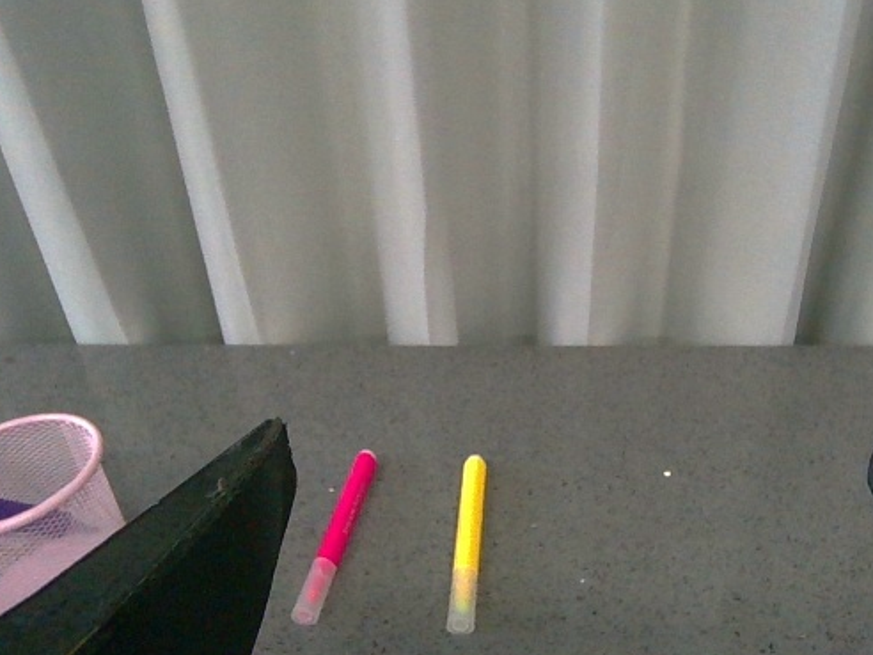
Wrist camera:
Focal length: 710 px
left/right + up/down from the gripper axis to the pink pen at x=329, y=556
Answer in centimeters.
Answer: Go 12.2 centimeters to the left and 29.3 centimeters down.
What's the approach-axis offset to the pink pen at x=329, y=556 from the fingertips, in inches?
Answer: The pink pen at x=329, y=556: 8.5 inches.
